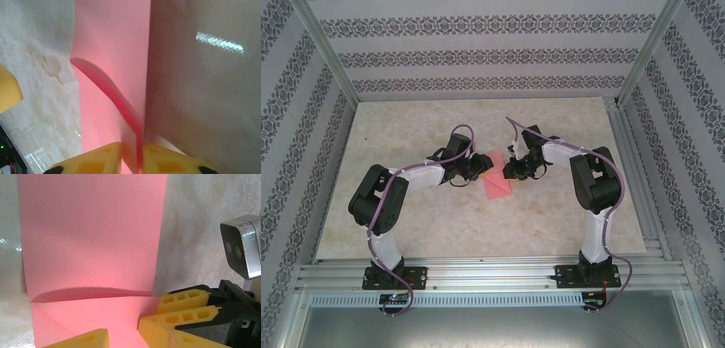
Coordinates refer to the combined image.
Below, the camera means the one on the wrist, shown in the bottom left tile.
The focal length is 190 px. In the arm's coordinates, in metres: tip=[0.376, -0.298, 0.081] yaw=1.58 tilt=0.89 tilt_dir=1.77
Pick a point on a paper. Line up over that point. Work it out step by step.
Paper: at (92, 224)
Where the gripper would land: (69, 300)
Gap right in the picture ≈ 0.023 m
Gap up in the picture ≈ 0.051 m
Picture right, in the arm's axes = (cos(yaw), sin(yaw)) = (cos(1.58), sin(1.58)) = (-0.009, 1.000)
Picture up, in the arm's axes = (-sin(yaw), cos(yaw)) = (-1.000, -0.009)
Move = gap right × picture right + gap up × picture up = 0.023 × (-0.009, 1.000) + 0.051 × (-1.000, -0.009) = (-0.051, 0.023) m
New position = tip + move = (0.376, -0.298) + (-0.051, 0.023) = (0.325, -0.275) m
Distance to move = √((-0.051)² + 0.023²) = 0.056 m
Lined up before moving (within 0.02 m)? 0.056 ≥ 0.02, so no
